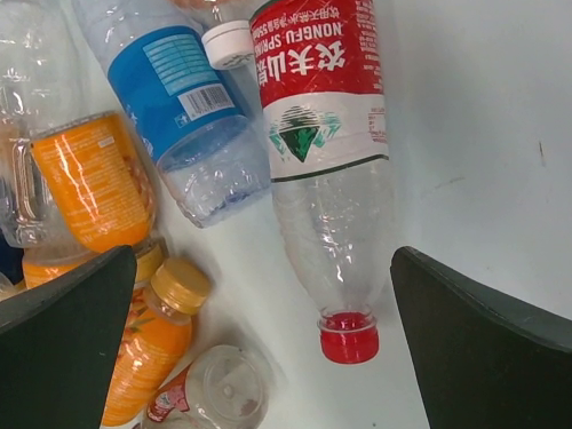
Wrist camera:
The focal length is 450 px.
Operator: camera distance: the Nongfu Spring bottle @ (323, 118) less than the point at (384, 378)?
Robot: yes
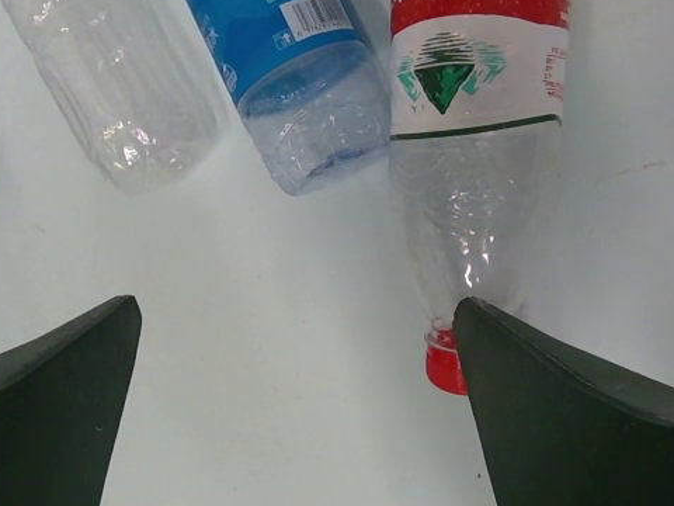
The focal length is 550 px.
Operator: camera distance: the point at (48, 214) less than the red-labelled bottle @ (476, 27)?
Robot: no
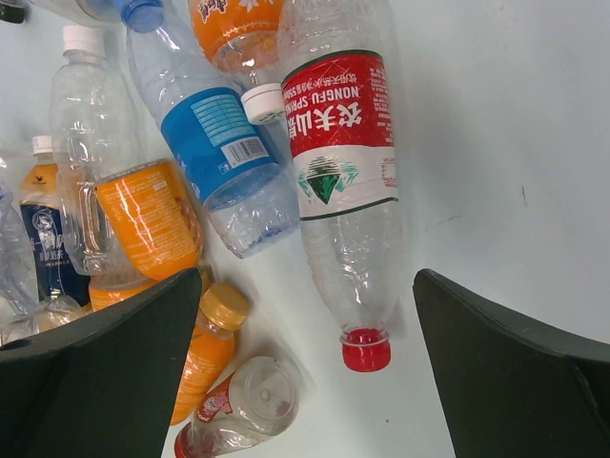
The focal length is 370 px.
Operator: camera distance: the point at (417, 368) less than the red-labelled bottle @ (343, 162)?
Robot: no
